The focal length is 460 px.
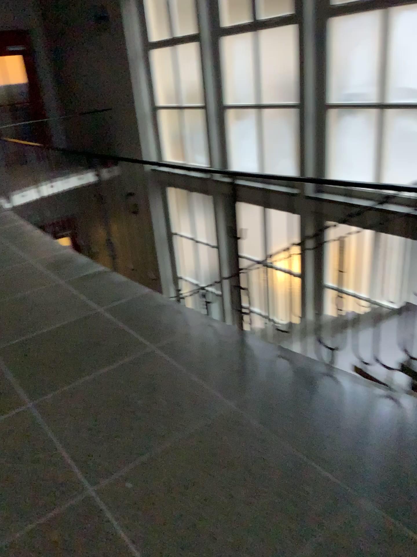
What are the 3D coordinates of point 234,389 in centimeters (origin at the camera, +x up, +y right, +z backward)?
(-54, 13, -216)

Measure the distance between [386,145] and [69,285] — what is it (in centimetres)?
315

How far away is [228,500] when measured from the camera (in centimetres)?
160

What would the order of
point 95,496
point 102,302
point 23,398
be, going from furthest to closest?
point 102,302 > point 23,398 > point 95,496

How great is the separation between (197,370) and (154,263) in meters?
1.00

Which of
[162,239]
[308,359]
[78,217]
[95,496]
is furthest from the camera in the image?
[78,217]

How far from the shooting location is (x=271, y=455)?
177 centimetres

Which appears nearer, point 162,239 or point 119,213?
point 162,239

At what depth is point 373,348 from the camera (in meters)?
2.59

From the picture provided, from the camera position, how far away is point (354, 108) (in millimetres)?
4445

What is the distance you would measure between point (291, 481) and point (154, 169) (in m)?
1.88

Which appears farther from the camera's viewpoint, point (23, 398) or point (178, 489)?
point (23, 398)

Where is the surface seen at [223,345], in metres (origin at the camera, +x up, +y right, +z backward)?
(-0.40, 0.09, -2.52)

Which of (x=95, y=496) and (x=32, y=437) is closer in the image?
(x=95, y=496)

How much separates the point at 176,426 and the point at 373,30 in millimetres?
3891

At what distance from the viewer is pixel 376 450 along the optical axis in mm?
1746

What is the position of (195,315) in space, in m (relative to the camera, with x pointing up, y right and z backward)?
(-0.27, -0.07, -2.86)

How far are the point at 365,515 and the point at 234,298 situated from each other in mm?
1317

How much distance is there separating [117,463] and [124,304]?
1.40 metres

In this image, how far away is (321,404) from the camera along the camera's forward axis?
2006 millimetres

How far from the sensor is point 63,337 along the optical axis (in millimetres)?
2740

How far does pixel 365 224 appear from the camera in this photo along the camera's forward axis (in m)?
1.94

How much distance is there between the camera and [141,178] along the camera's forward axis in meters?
2.96
